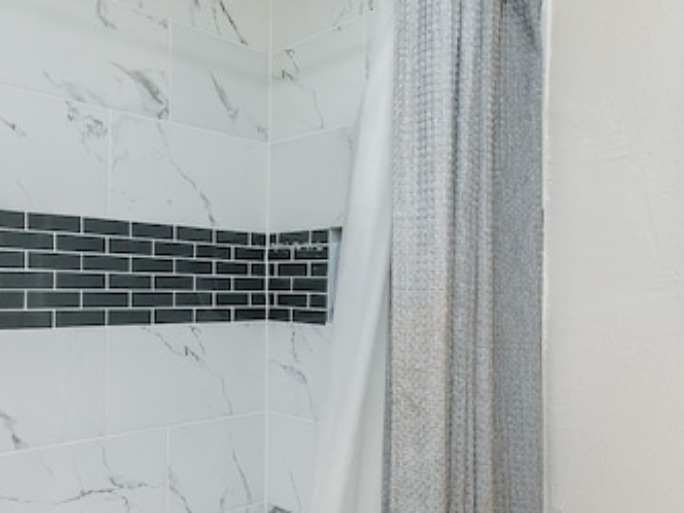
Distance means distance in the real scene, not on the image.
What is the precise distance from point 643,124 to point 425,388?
0.69 m

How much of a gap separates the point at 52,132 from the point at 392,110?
829 mm

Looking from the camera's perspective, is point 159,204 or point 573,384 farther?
point 159,204

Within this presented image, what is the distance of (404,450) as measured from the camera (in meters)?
1.01

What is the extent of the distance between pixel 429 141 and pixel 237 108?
95 centimetres

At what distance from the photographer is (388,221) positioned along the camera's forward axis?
1.12m

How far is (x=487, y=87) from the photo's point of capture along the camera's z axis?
117 centimetres

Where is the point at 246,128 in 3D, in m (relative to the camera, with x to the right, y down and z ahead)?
(-0.29, -0.37, 1.89)

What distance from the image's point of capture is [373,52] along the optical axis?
3.85 ft

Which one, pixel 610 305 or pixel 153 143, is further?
pixel 153 143

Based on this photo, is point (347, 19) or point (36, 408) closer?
point (36, 408)

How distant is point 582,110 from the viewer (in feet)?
4.49

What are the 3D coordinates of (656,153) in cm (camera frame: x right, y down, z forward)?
(58, -19, 127)

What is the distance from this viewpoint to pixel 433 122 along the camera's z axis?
1068 mm

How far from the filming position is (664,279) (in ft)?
4.08

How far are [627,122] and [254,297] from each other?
1.07 meters

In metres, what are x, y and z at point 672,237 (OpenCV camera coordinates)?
(0.60, -0.03, 1.24)

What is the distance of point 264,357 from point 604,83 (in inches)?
44.7

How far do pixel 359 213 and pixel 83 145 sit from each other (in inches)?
30.5

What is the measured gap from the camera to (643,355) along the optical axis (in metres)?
1.26

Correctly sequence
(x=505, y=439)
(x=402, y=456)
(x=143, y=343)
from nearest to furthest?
(x=402, y=456) < (x=505, y=439) < (x=143, y=343)

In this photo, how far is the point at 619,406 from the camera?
128 centimetres

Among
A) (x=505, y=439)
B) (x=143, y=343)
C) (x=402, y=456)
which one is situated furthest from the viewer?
(x=143, y=343)
